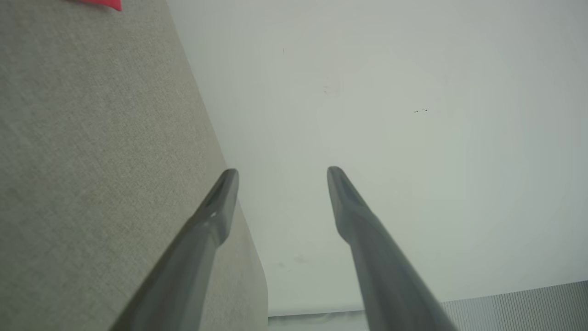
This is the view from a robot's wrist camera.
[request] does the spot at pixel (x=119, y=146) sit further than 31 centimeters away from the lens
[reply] no
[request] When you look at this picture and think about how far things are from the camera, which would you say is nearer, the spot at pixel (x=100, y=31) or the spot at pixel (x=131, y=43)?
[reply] the spot at pixel (x=100, y=31)
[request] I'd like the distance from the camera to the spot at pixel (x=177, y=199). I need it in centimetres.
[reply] 26.4 centimeters
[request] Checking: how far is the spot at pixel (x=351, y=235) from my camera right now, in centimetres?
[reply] 7.8 centimeters
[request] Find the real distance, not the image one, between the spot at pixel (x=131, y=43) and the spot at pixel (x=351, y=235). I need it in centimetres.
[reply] 26.8 centimeters
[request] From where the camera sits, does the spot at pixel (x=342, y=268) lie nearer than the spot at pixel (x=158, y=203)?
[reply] no
